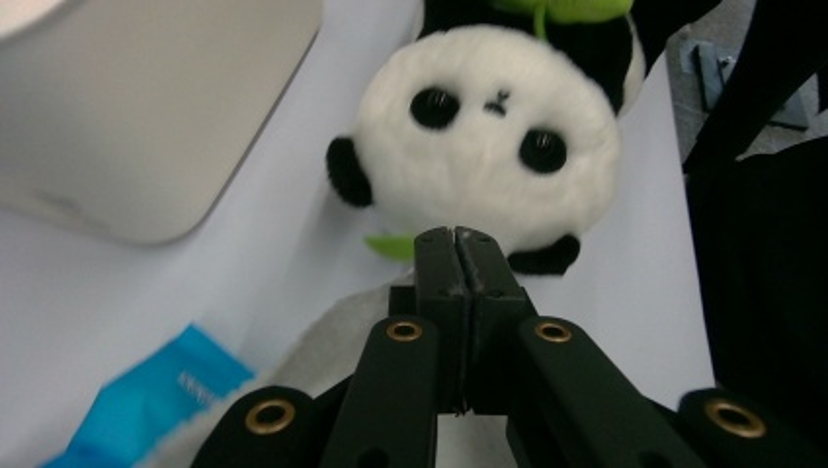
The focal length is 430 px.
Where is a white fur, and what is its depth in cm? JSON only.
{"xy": [450, 176], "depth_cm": 18.8}
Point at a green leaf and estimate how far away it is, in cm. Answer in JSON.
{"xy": [391, 246], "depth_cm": 21.2}
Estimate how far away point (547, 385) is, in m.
0.061
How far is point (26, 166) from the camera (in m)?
0.180
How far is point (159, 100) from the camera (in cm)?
19.2
